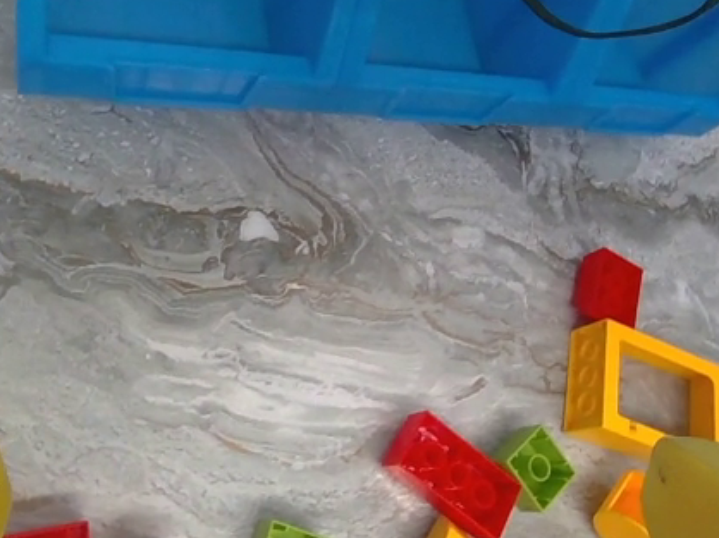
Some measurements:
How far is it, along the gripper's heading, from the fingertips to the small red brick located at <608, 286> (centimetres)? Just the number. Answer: 28.5
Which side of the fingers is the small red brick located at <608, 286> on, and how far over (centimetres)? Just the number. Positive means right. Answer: 17.3
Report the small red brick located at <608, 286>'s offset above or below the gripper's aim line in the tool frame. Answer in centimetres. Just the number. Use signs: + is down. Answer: 13.9
